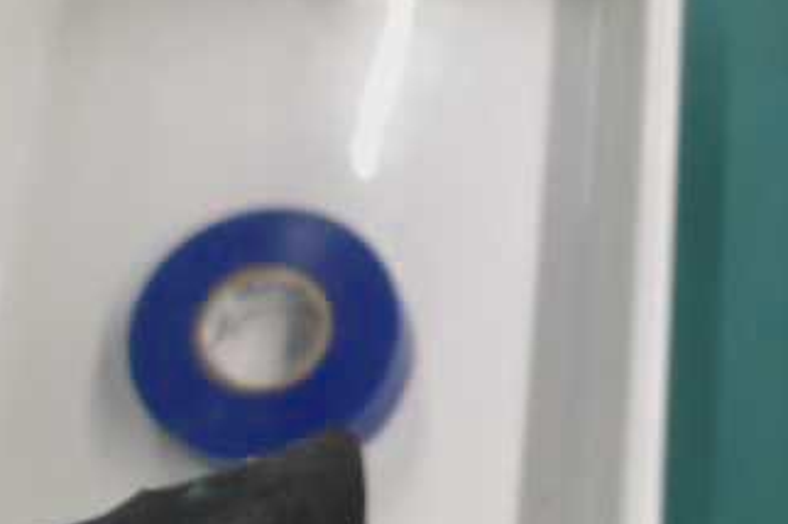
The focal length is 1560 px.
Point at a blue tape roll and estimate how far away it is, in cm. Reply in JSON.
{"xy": [299, 253], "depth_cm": 42.9}
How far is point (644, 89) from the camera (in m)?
0.419
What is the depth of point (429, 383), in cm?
43.6
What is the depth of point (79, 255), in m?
0.459
